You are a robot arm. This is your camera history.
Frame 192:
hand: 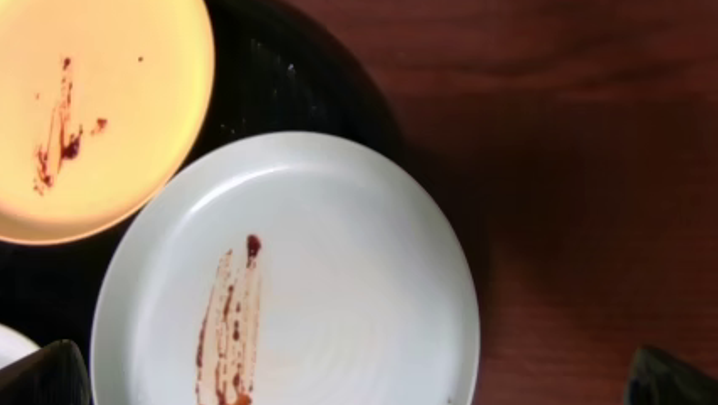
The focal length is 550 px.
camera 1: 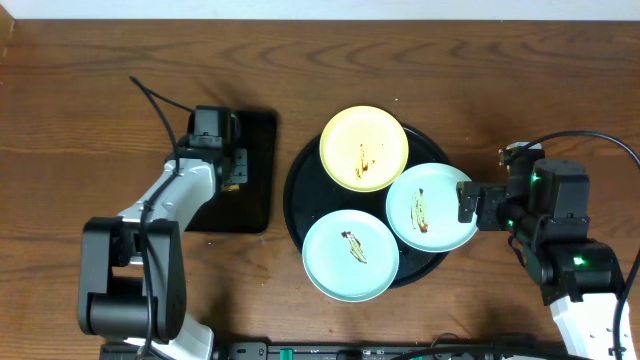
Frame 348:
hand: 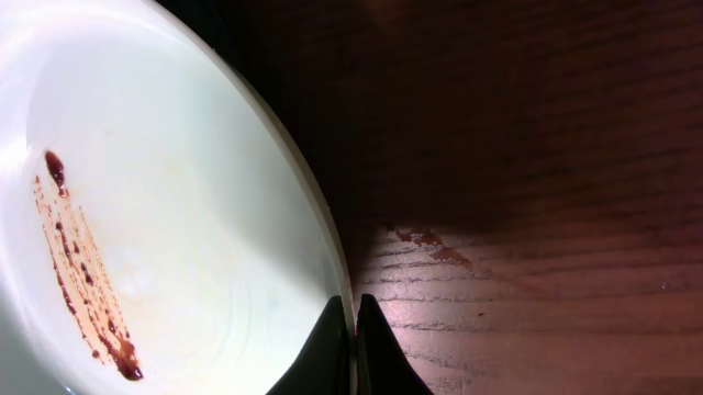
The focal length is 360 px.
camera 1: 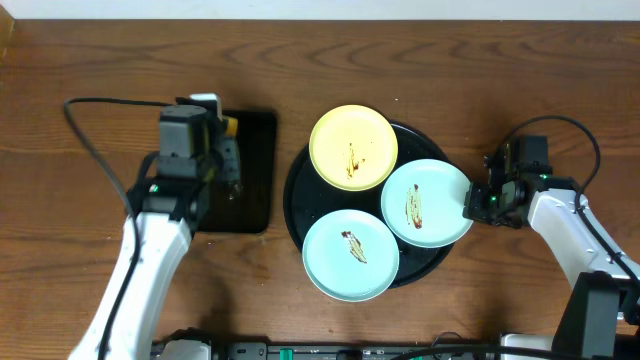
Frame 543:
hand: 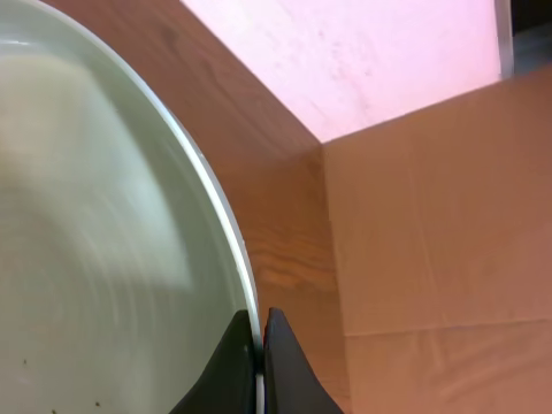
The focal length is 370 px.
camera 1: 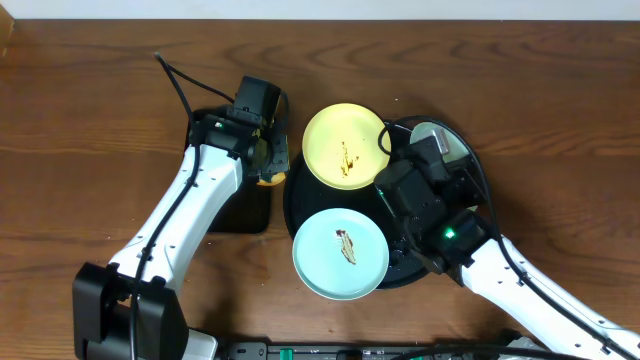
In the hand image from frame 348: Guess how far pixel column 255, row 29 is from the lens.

Roughly 103 millimetres

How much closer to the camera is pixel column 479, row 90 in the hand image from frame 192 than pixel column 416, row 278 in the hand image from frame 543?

327 millimetres

